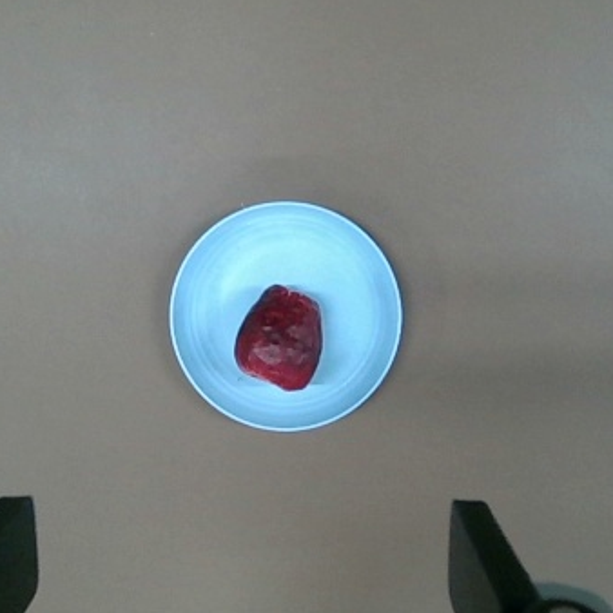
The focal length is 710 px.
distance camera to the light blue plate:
614 mm
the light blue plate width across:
198 mm
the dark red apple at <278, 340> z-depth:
543 mm
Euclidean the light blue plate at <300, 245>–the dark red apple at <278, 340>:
105 mm
